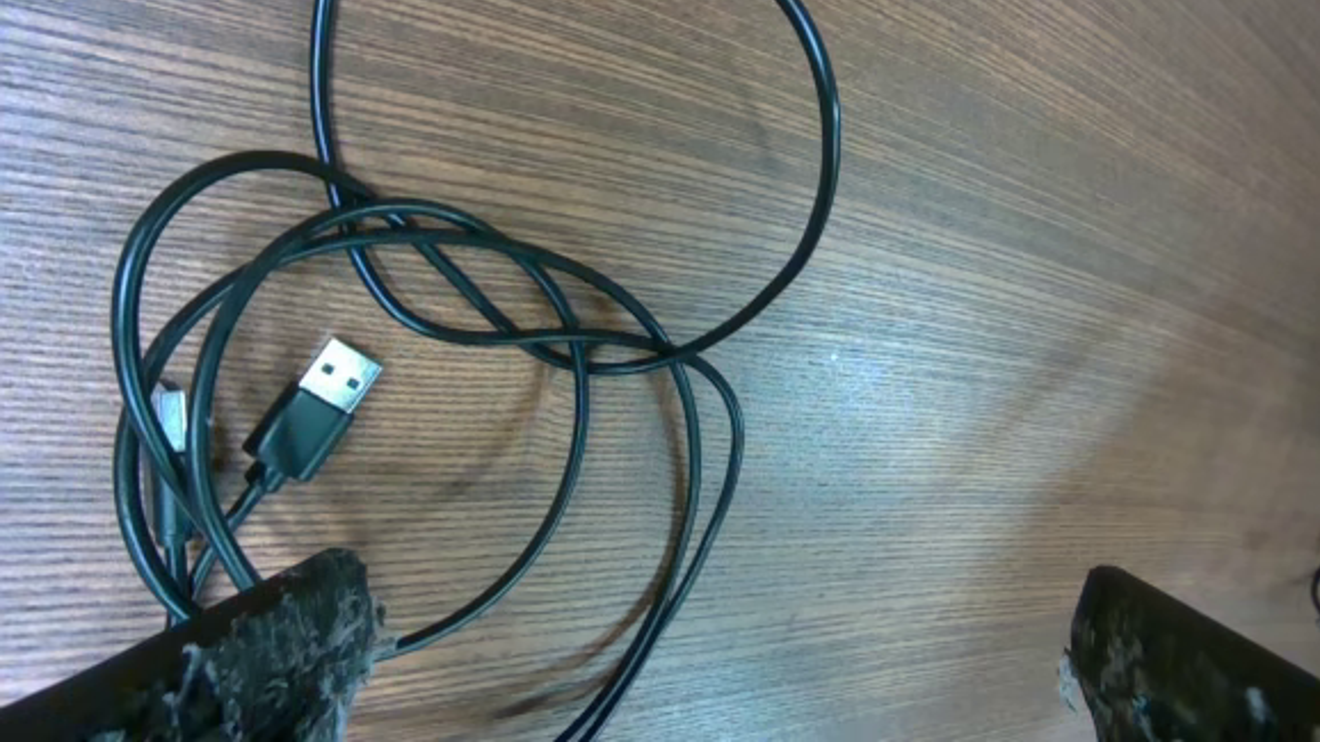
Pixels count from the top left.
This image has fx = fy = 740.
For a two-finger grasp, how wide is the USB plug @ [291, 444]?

About 0.6 in.

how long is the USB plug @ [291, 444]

Estimated 1.3 in.

